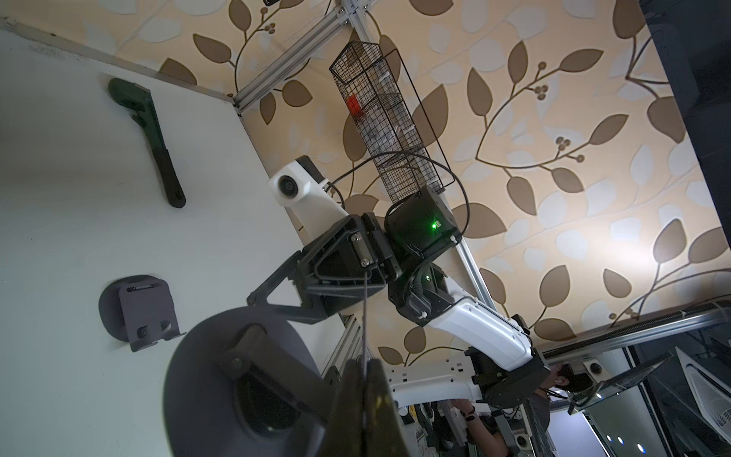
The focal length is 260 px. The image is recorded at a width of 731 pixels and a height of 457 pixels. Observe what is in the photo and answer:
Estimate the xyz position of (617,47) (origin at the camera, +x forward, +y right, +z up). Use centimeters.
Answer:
(56.4, 56.0, 37.5)

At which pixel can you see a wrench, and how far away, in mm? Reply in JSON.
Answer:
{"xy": [150, 134], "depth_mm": 455}

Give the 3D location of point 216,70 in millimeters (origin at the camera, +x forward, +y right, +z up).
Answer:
(644, -376, 374)

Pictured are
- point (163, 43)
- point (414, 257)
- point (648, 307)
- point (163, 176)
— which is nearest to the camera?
point (414, 257)

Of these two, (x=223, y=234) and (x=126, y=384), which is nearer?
(x=126, y=384)

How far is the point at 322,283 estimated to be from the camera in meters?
0.201

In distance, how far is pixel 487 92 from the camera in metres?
0.642

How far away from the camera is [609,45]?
567 millimetres

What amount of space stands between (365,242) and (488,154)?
58.0cm

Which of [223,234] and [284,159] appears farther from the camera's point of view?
[284,159]

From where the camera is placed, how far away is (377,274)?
0.226 metres

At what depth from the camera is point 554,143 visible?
62.7cm

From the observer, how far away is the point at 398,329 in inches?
33.05

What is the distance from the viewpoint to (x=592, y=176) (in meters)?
0.620

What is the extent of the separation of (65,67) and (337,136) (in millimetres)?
531

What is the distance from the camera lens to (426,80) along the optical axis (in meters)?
0.670

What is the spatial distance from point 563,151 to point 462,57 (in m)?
0.330

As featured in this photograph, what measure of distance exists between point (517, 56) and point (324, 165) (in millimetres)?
563
